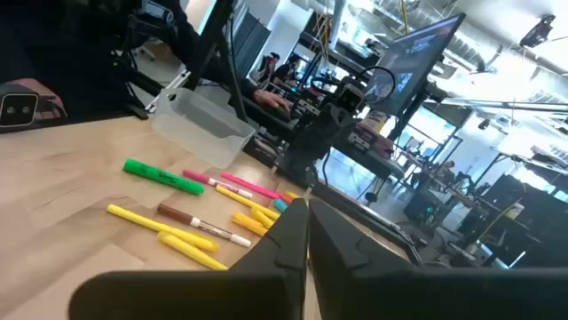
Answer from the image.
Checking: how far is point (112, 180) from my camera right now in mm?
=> Estimated at 381 mm.
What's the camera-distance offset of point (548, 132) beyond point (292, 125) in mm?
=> Roughly 3029 mm farther from the camera.
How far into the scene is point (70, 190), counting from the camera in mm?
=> About 325 mm.
